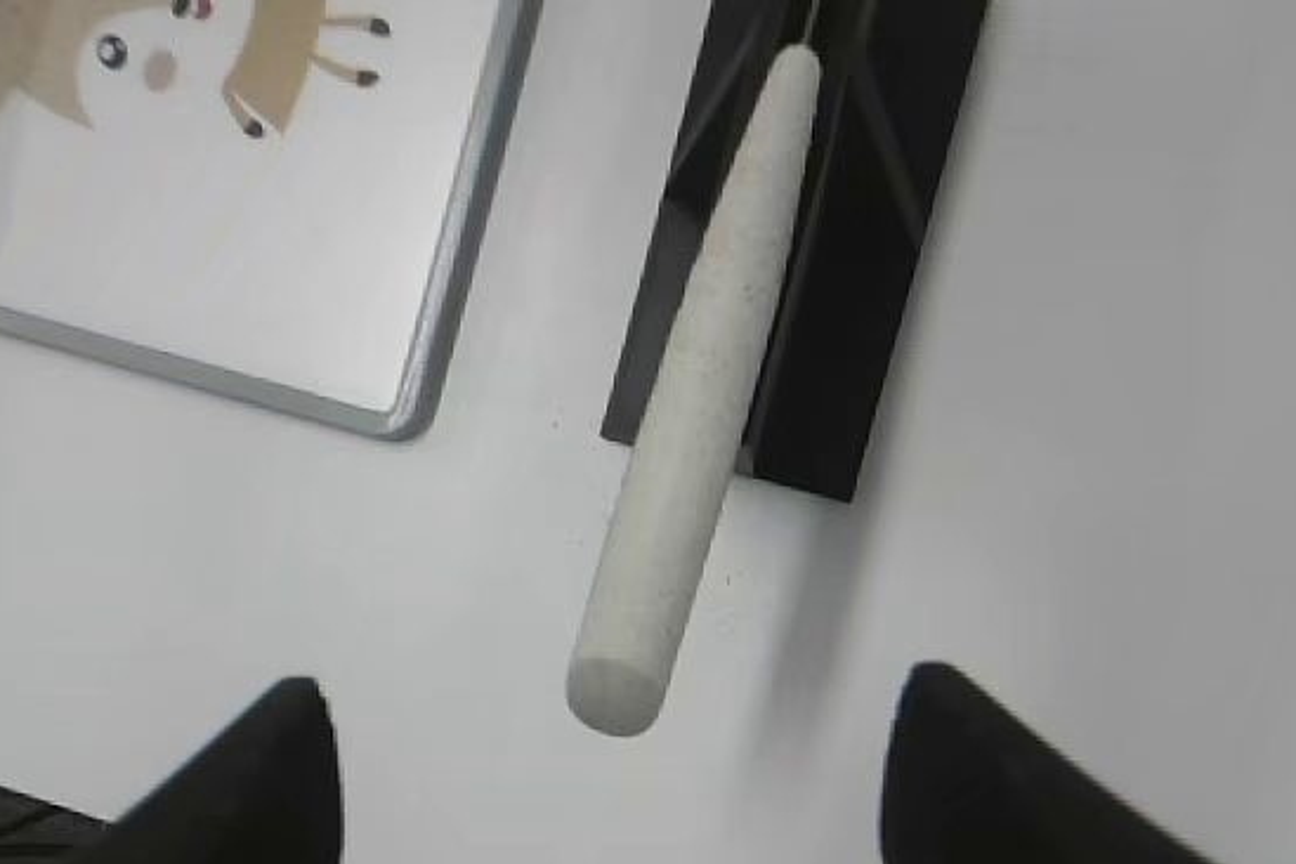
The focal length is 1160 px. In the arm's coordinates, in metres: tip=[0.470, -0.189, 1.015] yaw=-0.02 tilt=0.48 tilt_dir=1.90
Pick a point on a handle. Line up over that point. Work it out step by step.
Handle: at (664, 520)
Spot straight below the gripper: (732, 623)
Error right in the picture ≈ -0.005 m
Error up in the picture ≈ 0.028 m
Picture right, in the arm's axes = (cos(yaw), sin(yaw)) = (cos(-0.02), sin(-0.02)) = (1.000, -0.020)
Picture up, in the arm's axes = (-sin(yaw), cos(yaw)) = (0.020, 1.000)
Move = error right × picture right + error up × picture up = -0.005 × (1.000, -0.020) + 0.028 × (0.020, 1.000) = (-0.004, 0.028) m
Goal = tip + move = (0.470, -0.189) + (-0.004, 0.028) = (0.466, -0.161) m
Length of the move = √((-0.004)² + 0.028²) = 0.028 m
Lined up before the move (within 0.02 m)? 0.028 ≥ 0.02, so no
